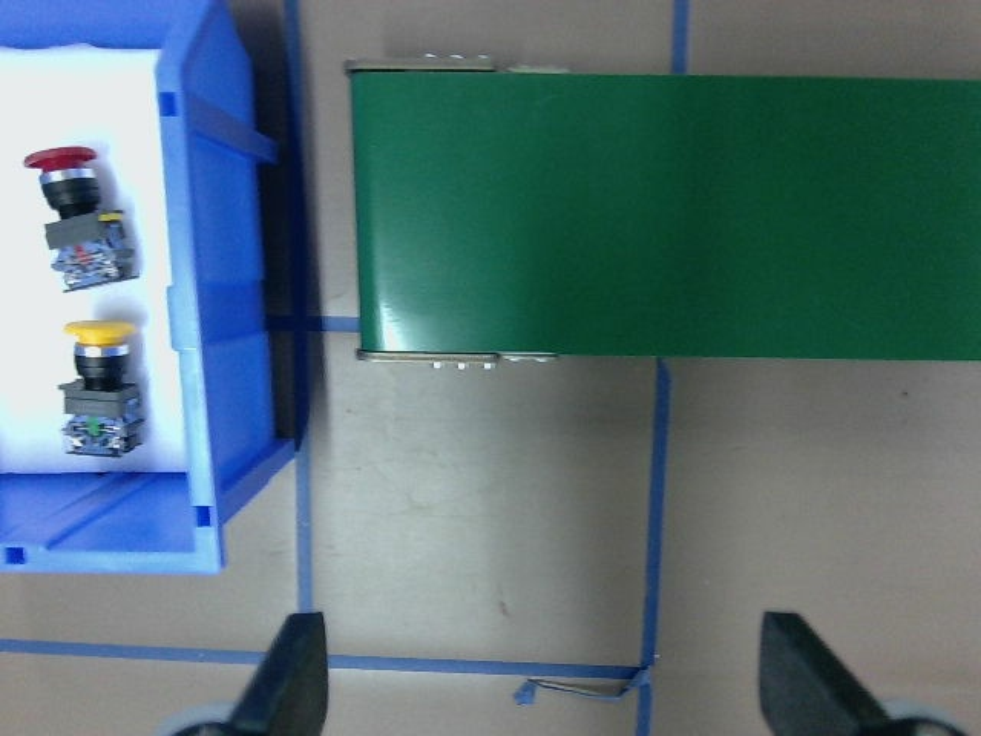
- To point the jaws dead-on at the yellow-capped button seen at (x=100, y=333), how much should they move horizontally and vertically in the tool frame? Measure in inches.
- 9.5 inches left and 2.0 inches up
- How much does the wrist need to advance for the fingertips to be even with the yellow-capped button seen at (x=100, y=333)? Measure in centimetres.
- 25.6 centimetres
